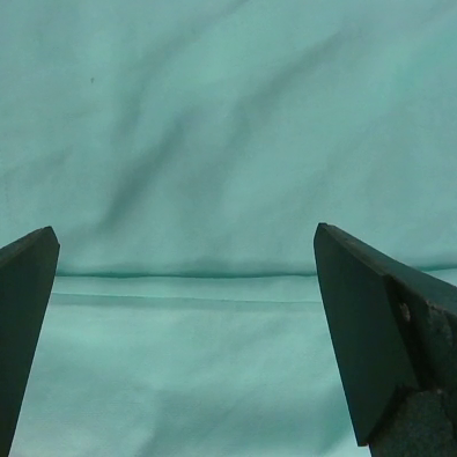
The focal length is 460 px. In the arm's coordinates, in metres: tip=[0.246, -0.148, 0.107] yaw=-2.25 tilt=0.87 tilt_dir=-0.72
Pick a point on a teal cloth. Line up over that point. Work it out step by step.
Teal cloth: at (199, 81)
Spot straight below the gripper: (178, 214)
Error right in the image ≈ 0.012 m
Error up in the image ≈ 0.071 m
Image right, in the arm's axes = (cos(yaw), sin(yaw)) = (cos(-2.25), sin(-2.25)) = (-0.628, -0.778)
Image up, in the arm's axes = (-sin(yaw), cos(yaw)) = (0.778, -0.628)
Move = error right × image right + error up × image up = 0.012 × (-0.628, -0.778) + 0.071 × (0.778, -0.628) = (0.048, -0.054) m
Target = tip + move = (0.246, -0.148) + (0.048, -0.054) = (0.294, -0.202) m
Length of the move = √(0.048² + (-0.054)²) = 0.072 m
Already lined up (within 0.02 m)? 0.072 ≥ 0.02, so no
